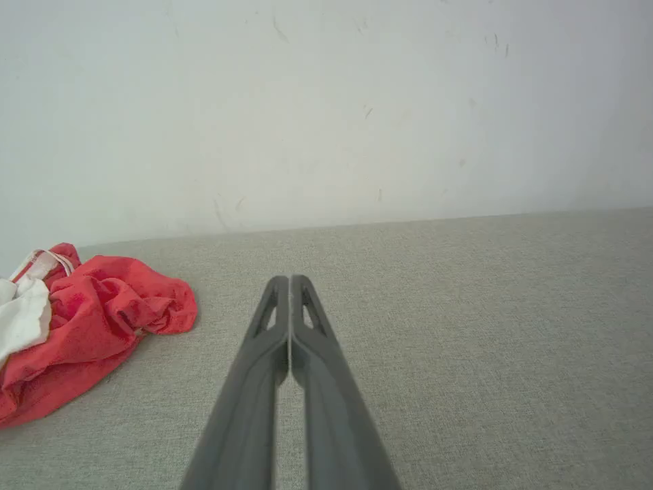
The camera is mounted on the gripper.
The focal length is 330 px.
- The garment at (92, 327) and point (401, 236): which is further from the camera?
= point (401, 236)
- Identify the one closer to the camera: point (75, 341) or point (393, 43).
= point (75, 341)
- Looking at this photo, would you say point (395, 304) is nearer to the camera than point (603, 412)? Answer yes or no.
= No
- the depth at point (37, 69)? (Unit: inches)
= 14.9
- Give me the range from the camera to point (118, 84). (Unit: inches)
= 15.9
- How far is the garment at (92, 327) located from point (395, 304)? (Unit: inches)
= 9.4
- From point (603, 412), how far is point (118, 84)? (Unit: inches)
= 22.7
- In three-dimensional space, how far apart are point (401, 236) and point (75, 341)? (Unit: inches)
= 13.2
